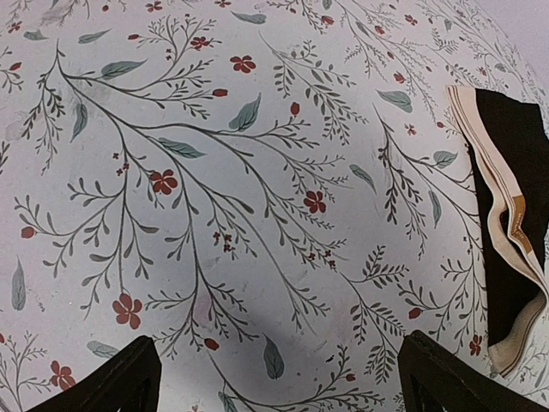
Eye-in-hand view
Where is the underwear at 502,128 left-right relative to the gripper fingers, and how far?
right by 231 mm
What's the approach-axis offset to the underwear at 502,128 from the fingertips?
about 178 mm
